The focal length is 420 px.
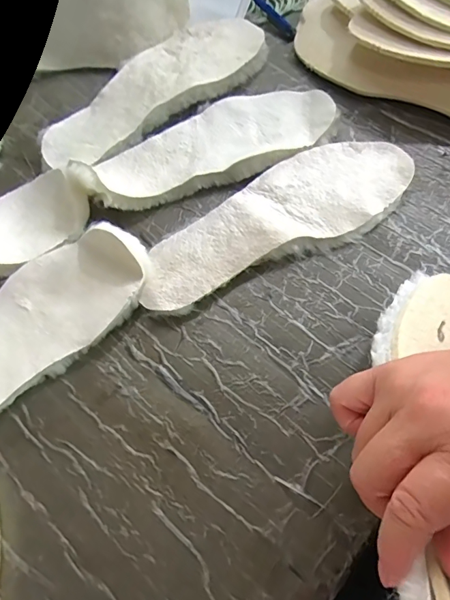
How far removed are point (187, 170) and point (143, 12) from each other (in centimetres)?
19.8

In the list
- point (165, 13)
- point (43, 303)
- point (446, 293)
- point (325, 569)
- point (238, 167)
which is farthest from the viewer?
point (165, 13)

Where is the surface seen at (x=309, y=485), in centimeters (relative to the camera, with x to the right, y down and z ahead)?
(6.1, 13.3, 30.3)

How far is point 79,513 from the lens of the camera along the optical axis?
1.013ft

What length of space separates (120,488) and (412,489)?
21.7 cm

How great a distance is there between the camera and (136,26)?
459 mm

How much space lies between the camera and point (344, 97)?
0.442 meters

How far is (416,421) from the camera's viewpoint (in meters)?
0.187

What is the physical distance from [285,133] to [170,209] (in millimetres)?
139

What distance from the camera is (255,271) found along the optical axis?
0.374m

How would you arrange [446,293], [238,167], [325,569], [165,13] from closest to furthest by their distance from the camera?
[325,569]
[446,293]
[238,167]
[165,13]

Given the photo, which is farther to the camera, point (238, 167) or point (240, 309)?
point (238, 167)

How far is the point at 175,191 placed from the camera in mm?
404

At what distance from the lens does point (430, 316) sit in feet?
0.977

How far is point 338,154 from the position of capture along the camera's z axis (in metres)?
0.397

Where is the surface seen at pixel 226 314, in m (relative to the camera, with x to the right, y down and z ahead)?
(0.001, 0.013, 0.363)

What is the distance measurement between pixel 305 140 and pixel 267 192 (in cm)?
7.2

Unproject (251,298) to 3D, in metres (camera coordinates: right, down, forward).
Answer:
(0.023, -0.001, 0.367)

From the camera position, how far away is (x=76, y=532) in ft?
0.999

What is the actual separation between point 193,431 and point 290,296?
0.138 m

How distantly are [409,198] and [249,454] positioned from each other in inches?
10.68

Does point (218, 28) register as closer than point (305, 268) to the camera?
No

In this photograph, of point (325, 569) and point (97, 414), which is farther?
point (97, 414)
